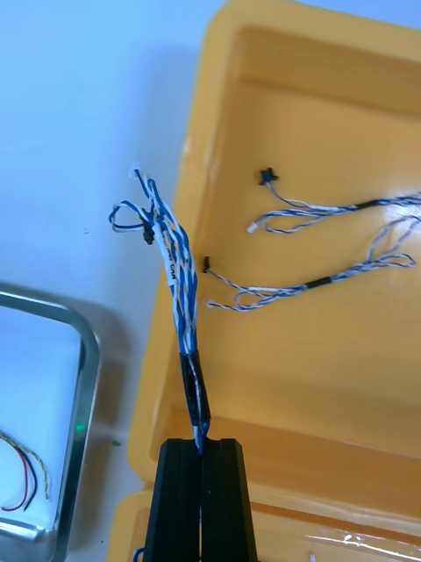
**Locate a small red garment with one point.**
No small red garment in view, so I can't say.

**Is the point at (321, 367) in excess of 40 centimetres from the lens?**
No

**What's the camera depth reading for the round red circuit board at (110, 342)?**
There isn't a round red circuit board in this view.

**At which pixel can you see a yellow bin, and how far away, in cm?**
(307, 369), 29.0 centimetres

